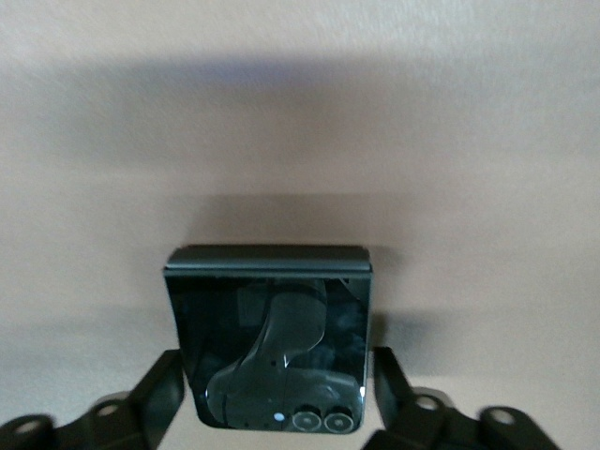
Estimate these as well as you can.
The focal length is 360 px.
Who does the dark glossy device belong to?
I can't tell from the photo who owns it.
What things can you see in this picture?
A dark folded phone, two black gripper fingers, a plain pale surface
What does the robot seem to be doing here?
It seems to be gripping, or about to grip, a folded flip phone between its two black fingers.
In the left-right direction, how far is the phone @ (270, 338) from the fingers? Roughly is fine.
Left: 1 mm
